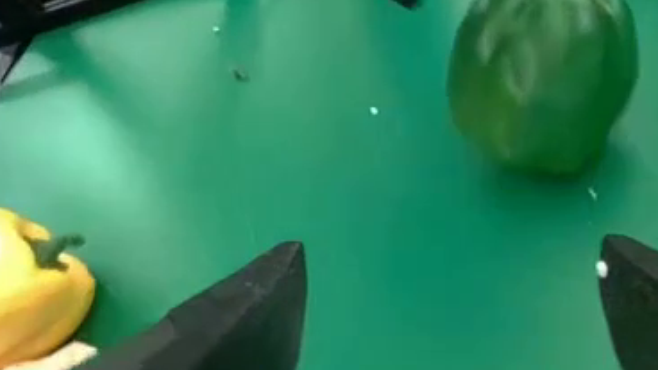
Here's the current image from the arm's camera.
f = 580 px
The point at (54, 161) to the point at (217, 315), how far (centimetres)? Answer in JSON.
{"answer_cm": 42.3}
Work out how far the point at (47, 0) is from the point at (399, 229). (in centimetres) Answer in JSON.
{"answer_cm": 49.9}
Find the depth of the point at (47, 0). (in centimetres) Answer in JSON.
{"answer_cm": 61.0}
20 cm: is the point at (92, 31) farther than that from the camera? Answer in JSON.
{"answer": true}
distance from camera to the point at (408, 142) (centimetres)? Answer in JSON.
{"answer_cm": 32.3}
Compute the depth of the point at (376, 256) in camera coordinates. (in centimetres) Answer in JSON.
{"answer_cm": 28.3}
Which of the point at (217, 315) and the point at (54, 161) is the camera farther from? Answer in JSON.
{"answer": "point at (54, 161)"}
